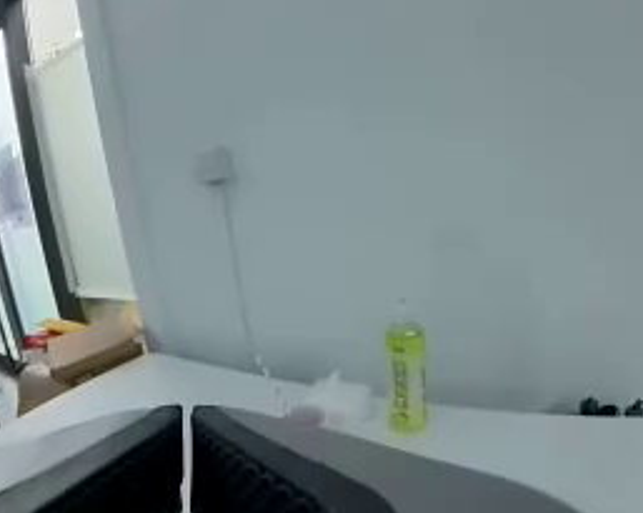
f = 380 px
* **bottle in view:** Y
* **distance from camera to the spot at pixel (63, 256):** 157.5 cm
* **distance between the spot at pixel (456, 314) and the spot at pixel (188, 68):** 80.0 cm
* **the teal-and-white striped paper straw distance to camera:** teal-and-white striped paper straw not visible
